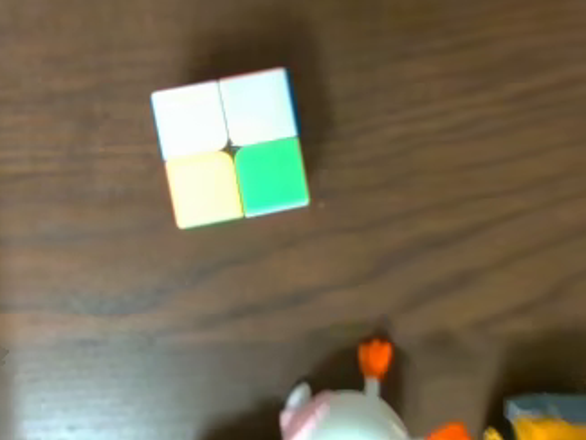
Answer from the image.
The z-distance from the camera to the colour cube at (226, 119) is 21.2 cm.
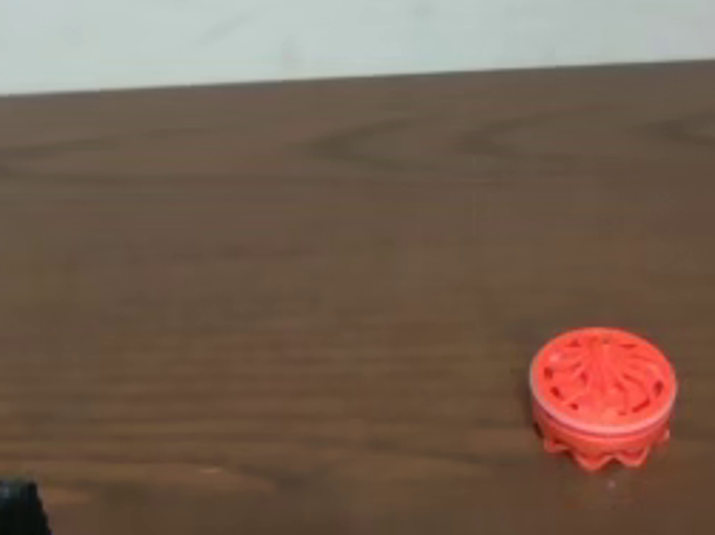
The z-distance from the camera to the orange disc at (599, 374) is 33.2 cm.
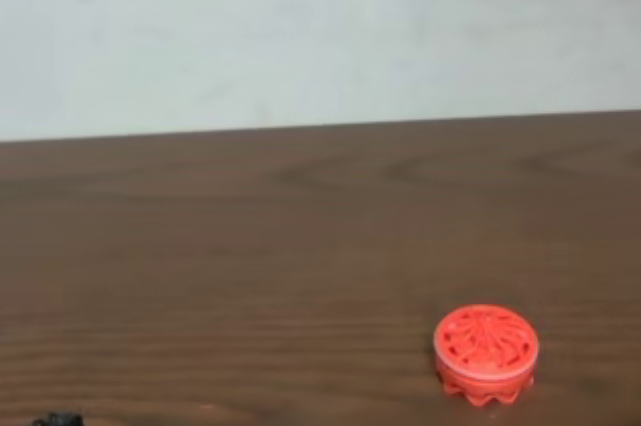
The z-distance from the camera to the orange disc at (483, 337) is 33.2 cm.
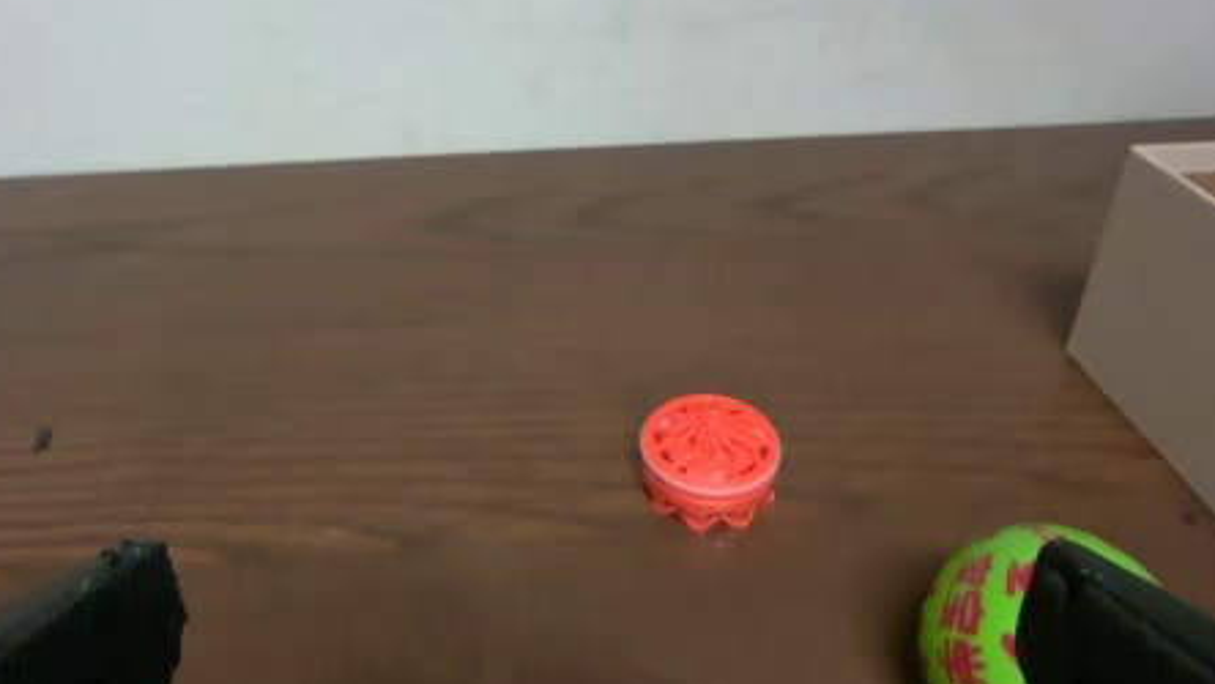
The z-distance from the camera to the orange disc at (707, 439) is 33.2 cm.
